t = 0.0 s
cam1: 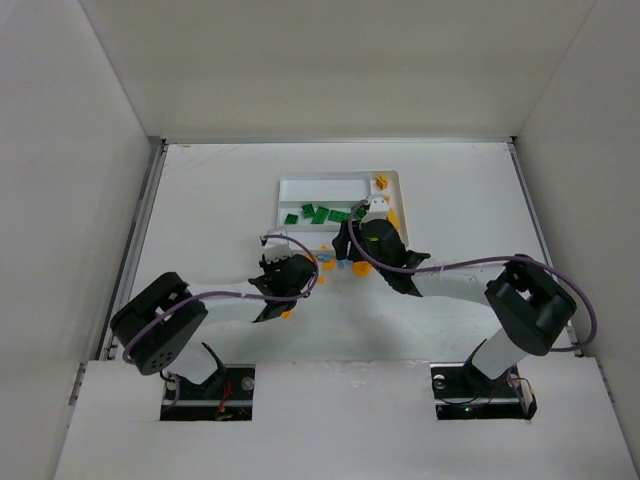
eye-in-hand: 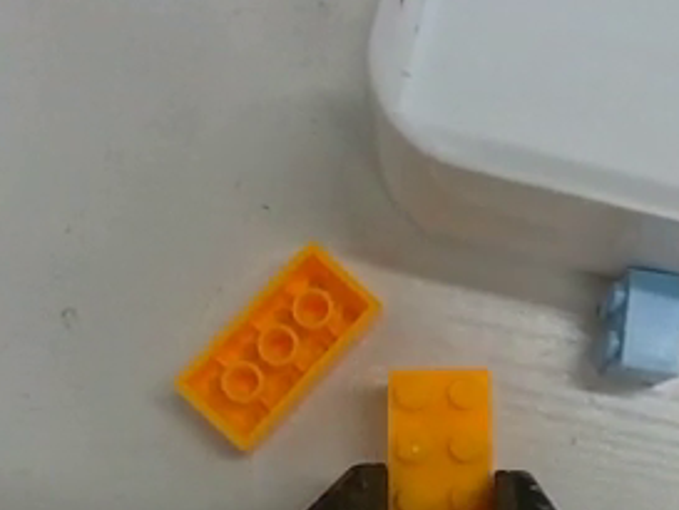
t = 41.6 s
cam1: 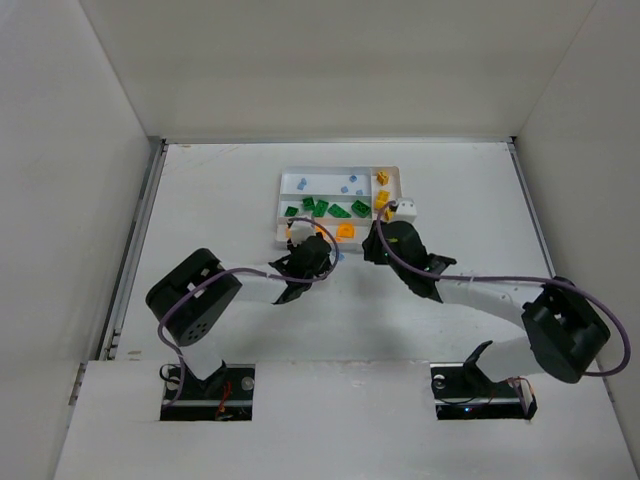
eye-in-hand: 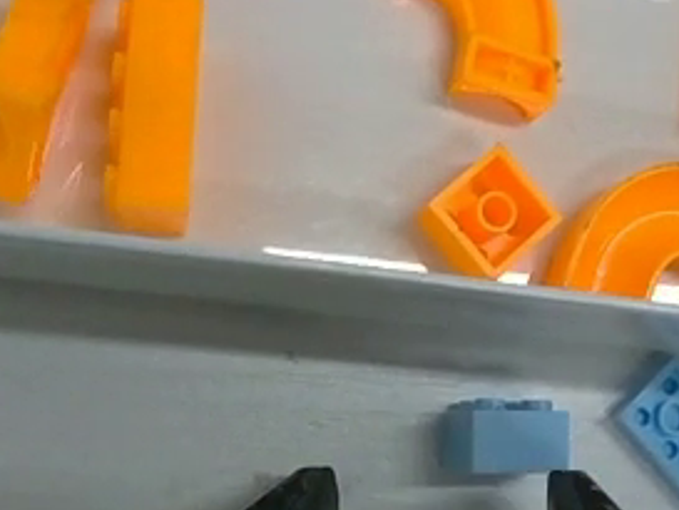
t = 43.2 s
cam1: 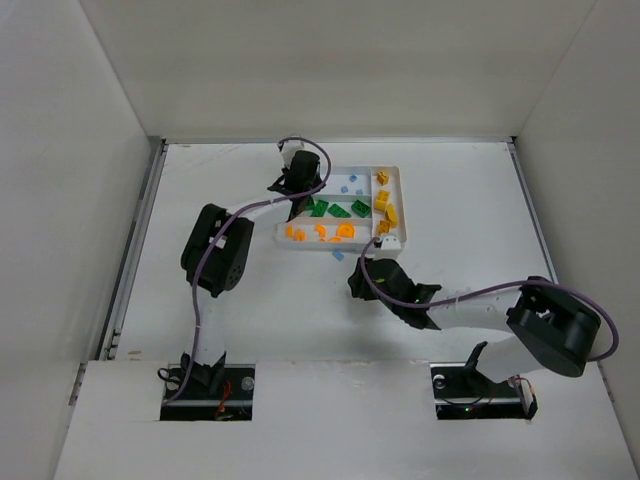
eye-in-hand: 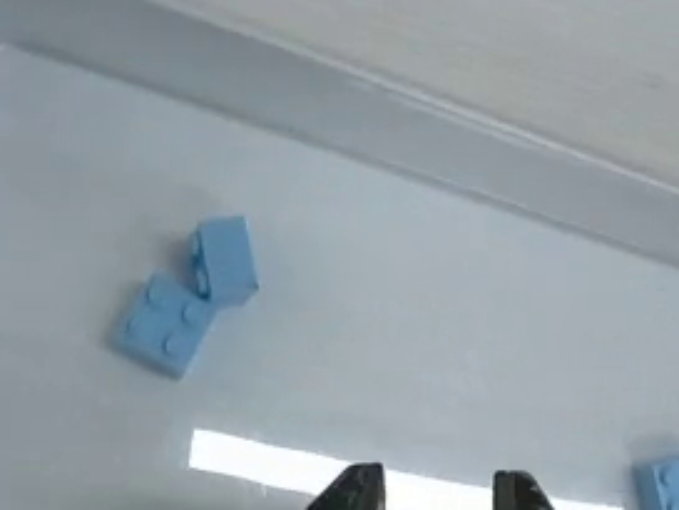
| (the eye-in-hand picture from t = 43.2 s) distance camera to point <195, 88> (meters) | 0.228 |
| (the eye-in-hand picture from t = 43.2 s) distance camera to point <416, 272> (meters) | 0.236 |
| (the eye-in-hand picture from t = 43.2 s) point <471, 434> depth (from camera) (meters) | 0.229 |
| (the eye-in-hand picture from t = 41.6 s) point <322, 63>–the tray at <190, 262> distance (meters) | 0.052 |
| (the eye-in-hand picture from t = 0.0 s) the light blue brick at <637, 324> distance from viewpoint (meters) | 0.148 |
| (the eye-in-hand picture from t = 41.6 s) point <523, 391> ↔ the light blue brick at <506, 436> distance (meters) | 0.018 |
